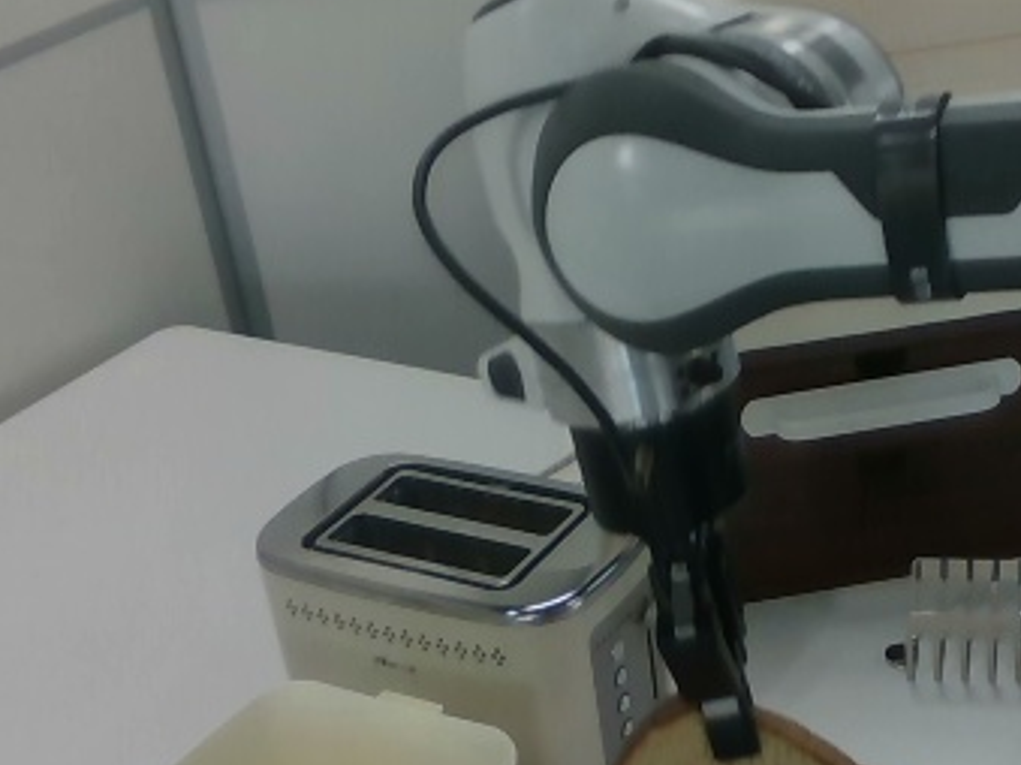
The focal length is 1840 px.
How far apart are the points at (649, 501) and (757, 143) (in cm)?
22.1
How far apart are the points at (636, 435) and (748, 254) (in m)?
0.193
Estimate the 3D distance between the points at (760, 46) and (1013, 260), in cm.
14.7
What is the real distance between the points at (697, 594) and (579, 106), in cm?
24.6
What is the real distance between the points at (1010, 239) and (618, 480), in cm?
25.4
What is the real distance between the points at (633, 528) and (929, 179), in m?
0.260
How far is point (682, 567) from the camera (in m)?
0.808
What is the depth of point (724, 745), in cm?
86.2
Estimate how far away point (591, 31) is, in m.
0.721
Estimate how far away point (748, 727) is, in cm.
86.5
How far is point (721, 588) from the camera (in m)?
0.829
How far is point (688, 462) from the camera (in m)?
0.791
